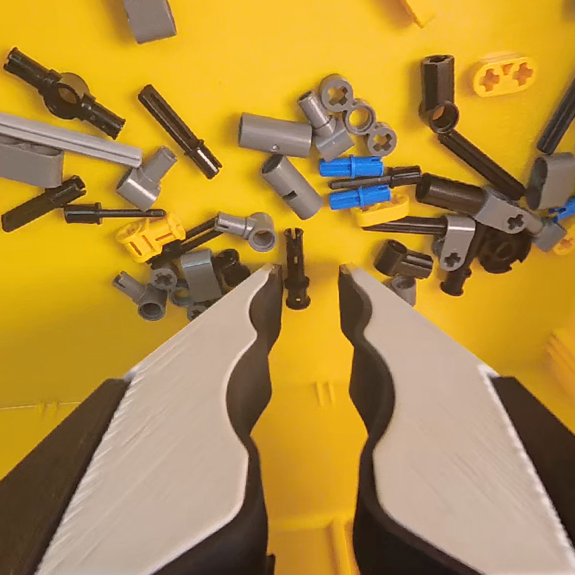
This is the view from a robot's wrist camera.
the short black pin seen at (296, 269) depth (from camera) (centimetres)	15.0
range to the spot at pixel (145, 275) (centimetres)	15.2
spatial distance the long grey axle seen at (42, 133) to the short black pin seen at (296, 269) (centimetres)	6.8
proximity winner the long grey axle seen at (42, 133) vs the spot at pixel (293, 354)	long grey axle seen at (42, 133)
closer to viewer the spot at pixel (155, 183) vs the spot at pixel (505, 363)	spot at pixel (155, 183)
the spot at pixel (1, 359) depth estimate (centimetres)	16.6
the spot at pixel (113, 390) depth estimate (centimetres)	9.2
